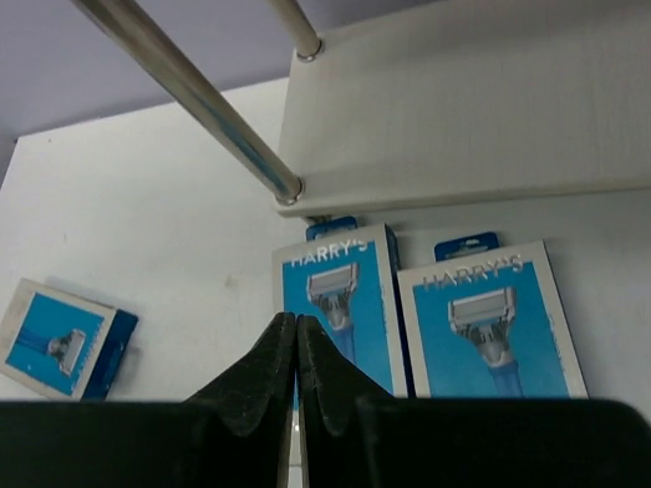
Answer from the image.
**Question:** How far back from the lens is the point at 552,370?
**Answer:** I'd say 33.4cm.

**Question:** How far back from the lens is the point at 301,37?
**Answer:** I'd say 47.3cm.

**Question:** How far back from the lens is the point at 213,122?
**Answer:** I'd say 33.4cm.

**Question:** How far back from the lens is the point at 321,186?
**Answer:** I'd say 42.7cm.

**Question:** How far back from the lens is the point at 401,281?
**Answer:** I'd say 39.9cm.

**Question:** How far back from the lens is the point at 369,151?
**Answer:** I'd say 42.2cm.

